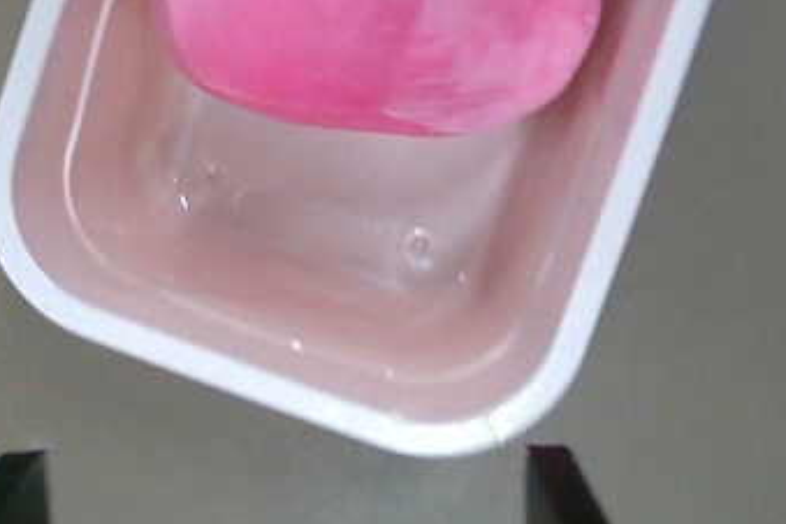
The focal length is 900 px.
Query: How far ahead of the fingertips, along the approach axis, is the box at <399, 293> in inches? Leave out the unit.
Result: 11.4
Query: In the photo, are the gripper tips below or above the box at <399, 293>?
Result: Below
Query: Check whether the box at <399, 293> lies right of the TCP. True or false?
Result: True
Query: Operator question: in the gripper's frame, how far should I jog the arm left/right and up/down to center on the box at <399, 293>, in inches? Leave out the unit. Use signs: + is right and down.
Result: 1.6, 1.9
